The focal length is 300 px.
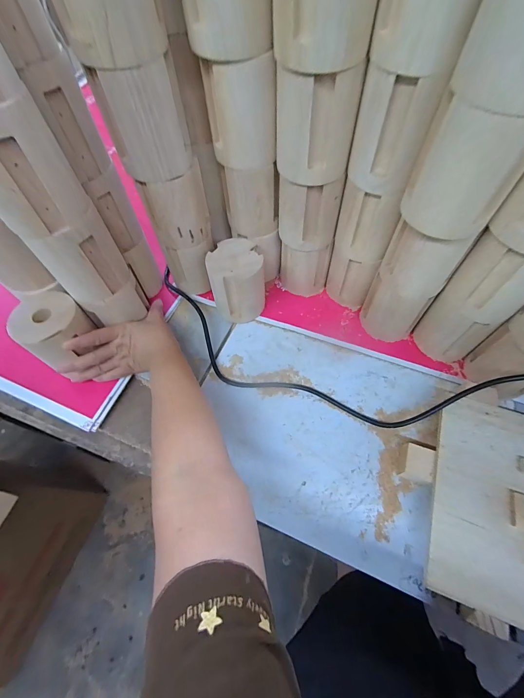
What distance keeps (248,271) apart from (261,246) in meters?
0.07

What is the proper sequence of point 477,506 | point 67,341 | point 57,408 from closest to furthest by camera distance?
point 477,506, point 67,341, point 57,408

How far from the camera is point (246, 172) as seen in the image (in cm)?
35.5

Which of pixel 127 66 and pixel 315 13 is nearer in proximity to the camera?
pixel 315 13

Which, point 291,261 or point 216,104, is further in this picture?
point 291,261

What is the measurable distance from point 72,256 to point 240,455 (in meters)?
0.30

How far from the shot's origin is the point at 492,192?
24.4cm

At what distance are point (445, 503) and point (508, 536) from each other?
0.201ft

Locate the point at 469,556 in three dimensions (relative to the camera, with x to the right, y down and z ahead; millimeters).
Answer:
(204, 204, 299)

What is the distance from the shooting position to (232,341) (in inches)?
18.51

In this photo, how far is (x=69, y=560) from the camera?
0.90 m

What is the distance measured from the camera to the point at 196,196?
37.7 cm

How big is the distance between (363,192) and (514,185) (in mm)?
130

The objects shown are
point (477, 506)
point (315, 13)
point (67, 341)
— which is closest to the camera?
point (315, 13)

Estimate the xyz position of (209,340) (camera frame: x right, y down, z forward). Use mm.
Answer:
(-79, -12, 455)

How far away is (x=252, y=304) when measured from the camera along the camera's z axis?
1.485 ft

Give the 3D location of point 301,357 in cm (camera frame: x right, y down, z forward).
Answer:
(5.9, 1.2, 45.1)

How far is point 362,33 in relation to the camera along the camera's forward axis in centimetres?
23.3

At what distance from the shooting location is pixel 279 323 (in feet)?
1.58

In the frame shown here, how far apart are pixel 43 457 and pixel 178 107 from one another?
4.063ft

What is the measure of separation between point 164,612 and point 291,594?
0.88m

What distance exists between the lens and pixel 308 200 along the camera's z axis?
359 millimetres
